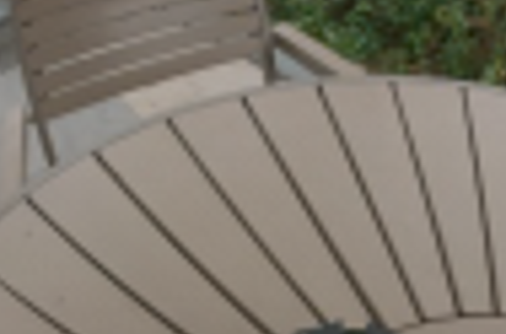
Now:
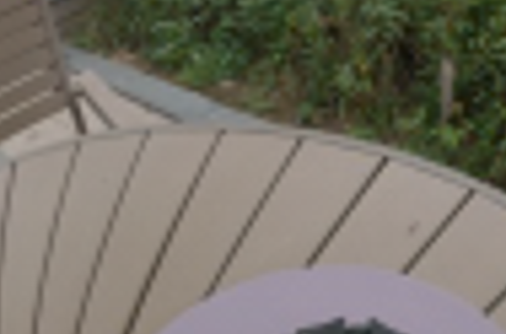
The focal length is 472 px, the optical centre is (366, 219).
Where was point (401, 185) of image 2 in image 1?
out of view
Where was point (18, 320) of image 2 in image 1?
[410, 225]
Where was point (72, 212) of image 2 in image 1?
[425, 141]
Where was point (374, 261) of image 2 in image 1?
out of view
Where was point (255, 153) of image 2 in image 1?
out of view
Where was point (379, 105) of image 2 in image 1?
out of view
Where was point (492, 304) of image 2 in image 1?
out of view
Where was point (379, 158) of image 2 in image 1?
out of view
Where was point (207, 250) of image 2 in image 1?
out of view
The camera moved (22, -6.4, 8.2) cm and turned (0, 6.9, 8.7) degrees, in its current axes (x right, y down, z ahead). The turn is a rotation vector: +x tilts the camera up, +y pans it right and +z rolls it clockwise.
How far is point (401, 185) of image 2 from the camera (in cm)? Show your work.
Same point in image 1: out of view, so can't triangulate
Depth ≈ 34.9 cm
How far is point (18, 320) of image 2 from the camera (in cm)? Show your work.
Same point in image 1: (410, 225)
Lens distortion: too large to triangulate
Depth ≈ 24.0 cm
